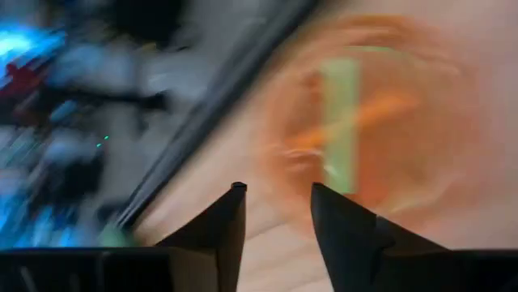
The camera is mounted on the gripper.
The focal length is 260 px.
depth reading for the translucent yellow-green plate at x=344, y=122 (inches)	7.9
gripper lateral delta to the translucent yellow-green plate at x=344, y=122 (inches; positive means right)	2.2
